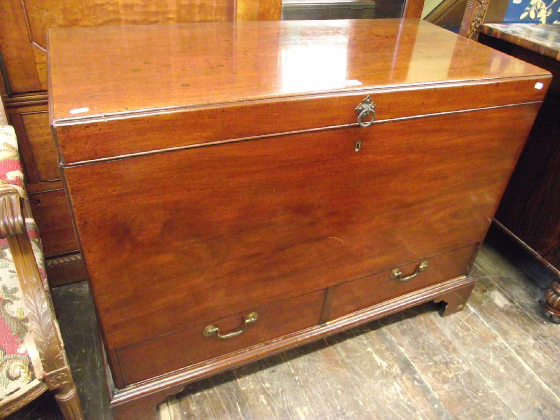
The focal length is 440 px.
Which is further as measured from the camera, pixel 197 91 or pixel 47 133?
pixel 47 133

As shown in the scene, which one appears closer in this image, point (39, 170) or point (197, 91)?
point (197, 91)

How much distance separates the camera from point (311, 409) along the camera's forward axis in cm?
110

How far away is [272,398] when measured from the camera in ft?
3.67

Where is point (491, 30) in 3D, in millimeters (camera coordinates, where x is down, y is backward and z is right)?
(-517, -1275, 610)

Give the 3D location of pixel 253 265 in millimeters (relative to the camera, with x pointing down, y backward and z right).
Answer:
(114, -909, -55)

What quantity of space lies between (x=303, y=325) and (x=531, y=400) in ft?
2.06

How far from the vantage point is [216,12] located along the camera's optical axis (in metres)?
1.16

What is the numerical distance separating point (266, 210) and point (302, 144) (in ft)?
0.47

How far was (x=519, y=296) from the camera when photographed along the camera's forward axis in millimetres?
1454

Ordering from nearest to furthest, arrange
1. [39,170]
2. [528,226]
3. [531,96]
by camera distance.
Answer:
1. [531,96]
2. [39,170]
3. [528,226]

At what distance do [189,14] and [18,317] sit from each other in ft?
2.68

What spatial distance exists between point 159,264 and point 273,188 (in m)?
0.25

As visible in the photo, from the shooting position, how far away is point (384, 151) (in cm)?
89

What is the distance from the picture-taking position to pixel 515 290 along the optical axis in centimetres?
148

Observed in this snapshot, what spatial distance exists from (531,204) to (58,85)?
1.33 metres

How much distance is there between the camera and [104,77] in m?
0.75

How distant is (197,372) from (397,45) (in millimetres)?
890

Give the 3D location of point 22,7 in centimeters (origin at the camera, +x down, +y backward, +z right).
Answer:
(-45, -98, -57)

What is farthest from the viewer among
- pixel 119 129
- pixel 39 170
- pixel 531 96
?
pixel 39 170

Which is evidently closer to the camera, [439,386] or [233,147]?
[233,147]

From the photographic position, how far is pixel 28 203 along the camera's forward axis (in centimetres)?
95

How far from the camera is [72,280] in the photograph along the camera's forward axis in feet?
4.52
